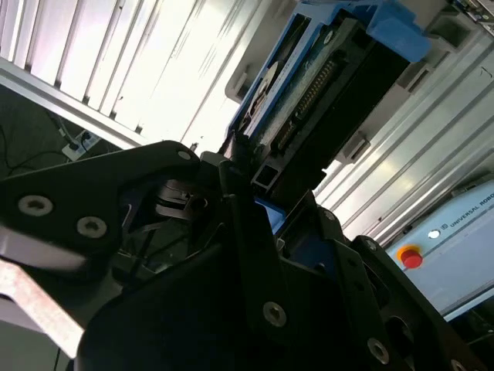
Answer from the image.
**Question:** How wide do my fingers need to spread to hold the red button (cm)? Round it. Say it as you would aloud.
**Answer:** three centimetres

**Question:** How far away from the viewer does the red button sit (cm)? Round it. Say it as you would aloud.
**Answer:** forty-seven centimetres

